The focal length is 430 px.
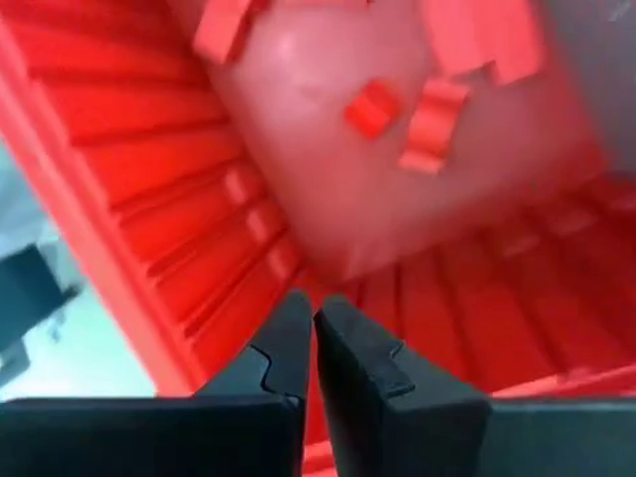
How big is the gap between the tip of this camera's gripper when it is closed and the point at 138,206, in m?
0.107

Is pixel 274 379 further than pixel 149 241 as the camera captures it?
No

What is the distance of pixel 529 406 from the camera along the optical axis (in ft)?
0.118

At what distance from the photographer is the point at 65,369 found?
3.324ft

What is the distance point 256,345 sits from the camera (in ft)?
0.241

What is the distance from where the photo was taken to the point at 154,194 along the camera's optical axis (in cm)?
18.9

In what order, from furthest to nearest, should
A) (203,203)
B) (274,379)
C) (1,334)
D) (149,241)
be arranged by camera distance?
(1,334) > (203,203) > (149,241) > (274,379)

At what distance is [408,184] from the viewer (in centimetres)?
27.8

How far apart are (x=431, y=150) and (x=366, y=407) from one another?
21.5 cm

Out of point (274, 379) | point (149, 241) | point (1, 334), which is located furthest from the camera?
point (1, 334)

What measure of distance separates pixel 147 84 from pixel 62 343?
1011 mm

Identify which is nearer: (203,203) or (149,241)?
(149,241)

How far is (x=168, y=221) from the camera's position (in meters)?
0.193

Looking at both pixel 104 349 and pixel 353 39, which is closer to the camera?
pixel 353 39

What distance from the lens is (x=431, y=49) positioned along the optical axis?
252 mm

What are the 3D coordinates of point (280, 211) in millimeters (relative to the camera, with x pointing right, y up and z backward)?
(-27, 19, -295)

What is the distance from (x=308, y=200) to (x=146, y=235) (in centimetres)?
13.4

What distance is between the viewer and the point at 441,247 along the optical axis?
0.282m

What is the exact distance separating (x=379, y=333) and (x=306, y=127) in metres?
0.217

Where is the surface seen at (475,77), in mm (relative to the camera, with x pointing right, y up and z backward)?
(89, 92, -253)

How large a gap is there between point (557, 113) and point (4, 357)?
1.219m

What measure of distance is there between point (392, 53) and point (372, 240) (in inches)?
4.56

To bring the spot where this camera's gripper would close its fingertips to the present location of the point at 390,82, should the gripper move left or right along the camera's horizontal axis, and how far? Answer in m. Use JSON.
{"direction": "right", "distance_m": 0.043}

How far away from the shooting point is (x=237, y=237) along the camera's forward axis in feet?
0.791

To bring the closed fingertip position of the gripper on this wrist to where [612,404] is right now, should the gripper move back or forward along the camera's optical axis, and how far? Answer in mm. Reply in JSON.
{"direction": "back", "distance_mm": 73}

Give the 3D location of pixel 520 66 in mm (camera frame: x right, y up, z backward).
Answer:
(105, 90, -234)

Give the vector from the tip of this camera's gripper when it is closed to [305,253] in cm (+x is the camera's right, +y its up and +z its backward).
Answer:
(-1.0, 0.7, -19.3)
